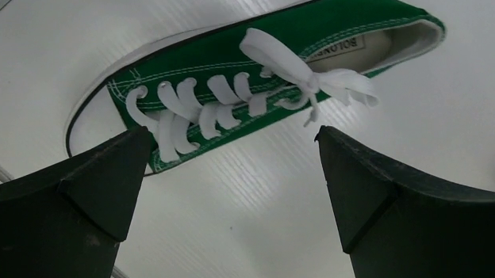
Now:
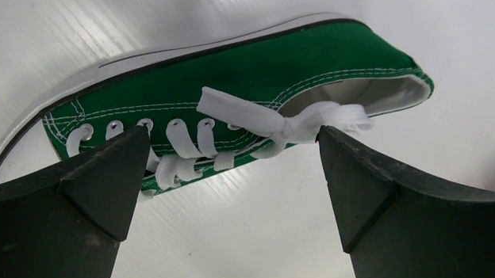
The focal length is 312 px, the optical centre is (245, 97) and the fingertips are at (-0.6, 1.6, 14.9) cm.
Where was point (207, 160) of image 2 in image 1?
[243, 103]
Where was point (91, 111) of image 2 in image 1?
[145, 75]
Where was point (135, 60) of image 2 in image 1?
[182, 36]
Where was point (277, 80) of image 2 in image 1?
[301, 39]
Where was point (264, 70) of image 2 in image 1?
[290, 31]
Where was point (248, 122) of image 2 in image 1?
[279, 67]
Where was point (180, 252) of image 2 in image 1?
[222, 225]
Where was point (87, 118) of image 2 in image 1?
[142, 81]
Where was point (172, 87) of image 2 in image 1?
[213, 51]
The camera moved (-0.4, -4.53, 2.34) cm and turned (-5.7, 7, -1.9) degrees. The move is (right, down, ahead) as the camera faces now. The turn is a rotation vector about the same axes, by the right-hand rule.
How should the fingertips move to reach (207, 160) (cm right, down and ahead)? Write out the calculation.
Match in image 1: (243, 103)
Lens distortion: small
Corrected for the turn = (243, 103) rotated by (5.7, -7, 1.9) degrees = (205, 71)
Disparity in y = 71 - 160 = -89 px
Pixels from centre = 71 - 97 = -26 px
Depth = (focal length * move down - pixels from centre * move ahead) / disparity = (312 * (-4.53) - (-26) * 2.34) / (-89) = (-1413.36 - (-60.84)) / (-89) = -1352.52 / (-89) = 15.2 cm
Right of the camera = (x - centre x) * depth / focal length = (207 - 245) * 15.2 / 312 = -1.9 cm
Down from the camera = (y - centre y) * depth / focal length = (160 - 97) * 15.2 / 312 = 3.1 cm
Offset = (right, down, depth) - fingertips = (-1.9, 3.1, 15.2) - (-0.6, 1.6, 14.9) = (-1.3, 1.5, 0.3) cm
Between the fingers? maybe
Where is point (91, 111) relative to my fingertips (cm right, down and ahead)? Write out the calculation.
Match in image 1: (145, 75)
Lens distortion: small
Corrected for the turn = (145, 75) rotated by (5.7, -7, 1.9) degrees = (101, 37)
Disparity in y = 37 - 111 = -74 px
Pixels from centre = 37 - 97 = -60 px
Depth = (focal length * move down - pixels from centre * move ahead) / disparity = (312 * (-4.53) - (-60) * 2.34) / (-74) = (-1413.36 - (-140.4)) / (-74) = -1272.96 / (-74) = 17.2 cm
Right of the camera = (x - centre x) * depth / focal length = (91 - 245) * 17.2 / 312 = -8.5 cm
Down from the camera = (y - centre y) * depth / focal length = (111 - 97) * 17.2 / 312 = 0.8 cm
Offset = (right, down, depth) - fingertips = (-8.5, 0.8, 17.2) - (-0.6, 1.6, 14.9) = (-7.9, -0.8, 2.3) cm
Between the fingers? no
